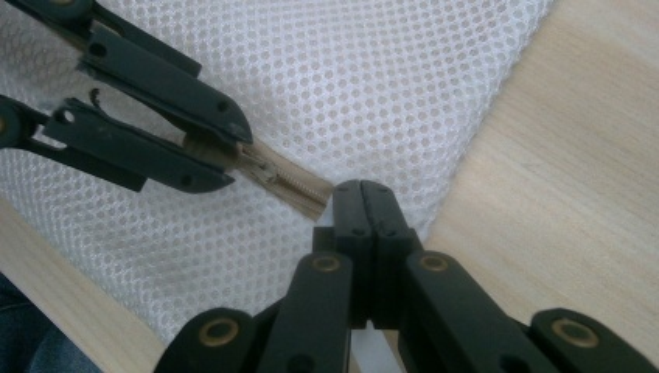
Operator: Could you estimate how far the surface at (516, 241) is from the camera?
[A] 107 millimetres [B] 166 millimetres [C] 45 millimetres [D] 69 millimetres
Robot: A
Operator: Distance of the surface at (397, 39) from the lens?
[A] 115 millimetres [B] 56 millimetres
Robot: A
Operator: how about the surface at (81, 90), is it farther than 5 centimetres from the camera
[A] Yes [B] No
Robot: A
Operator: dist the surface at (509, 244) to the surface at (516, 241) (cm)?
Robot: 0.3 centimetres
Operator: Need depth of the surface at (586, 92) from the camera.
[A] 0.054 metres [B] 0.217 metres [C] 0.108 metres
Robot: C
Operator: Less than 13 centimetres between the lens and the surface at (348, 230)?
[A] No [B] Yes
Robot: B
